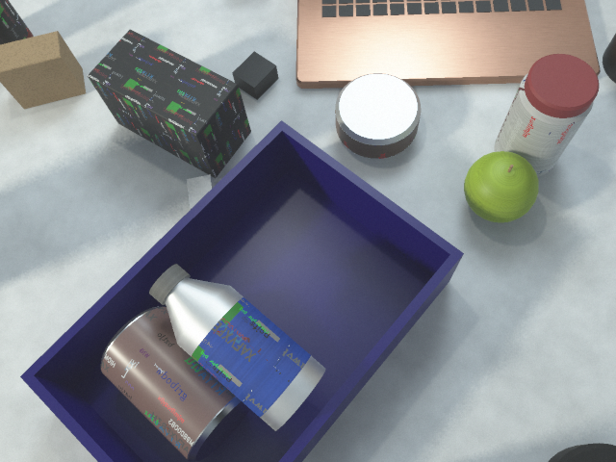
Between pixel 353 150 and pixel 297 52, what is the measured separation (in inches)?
5.34

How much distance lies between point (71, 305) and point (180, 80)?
0.769ft

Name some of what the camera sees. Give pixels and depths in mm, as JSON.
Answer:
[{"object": "block", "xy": [255, 75], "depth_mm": 616}, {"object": "can", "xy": [377, 115], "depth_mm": 572}, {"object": "jar", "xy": [548, 110], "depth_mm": 474}]

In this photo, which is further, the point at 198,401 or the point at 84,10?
the point at 84,10

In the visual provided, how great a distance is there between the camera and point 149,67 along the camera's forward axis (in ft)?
1.81

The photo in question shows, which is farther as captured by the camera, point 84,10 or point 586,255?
point 84,10

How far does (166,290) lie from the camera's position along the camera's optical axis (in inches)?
17.02

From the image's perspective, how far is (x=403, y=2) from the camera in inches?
25.78

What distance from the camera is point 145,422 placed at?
0.51 m

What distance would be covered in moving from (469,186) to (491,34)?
20.6 cm

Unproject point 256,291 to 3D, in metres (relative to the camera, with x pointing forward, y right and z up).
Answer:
(0.544, -0.048, -0.056)

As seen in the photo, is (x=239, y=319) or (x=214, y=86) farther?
(x=214, y=86)

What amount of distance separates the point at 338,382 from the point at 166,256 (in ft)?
0.60

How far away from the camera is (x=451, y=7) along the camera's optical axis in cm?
64.7

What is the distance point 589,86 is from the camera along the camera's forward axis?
1.552 feet

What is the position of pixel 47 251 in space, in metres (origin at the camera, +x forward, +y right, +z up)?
(0.577, -0.255, -0.020)

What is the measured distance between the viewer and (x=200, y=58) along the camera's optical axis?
0.66 m

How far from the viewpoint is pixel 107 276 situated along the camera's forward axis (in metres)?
0.56
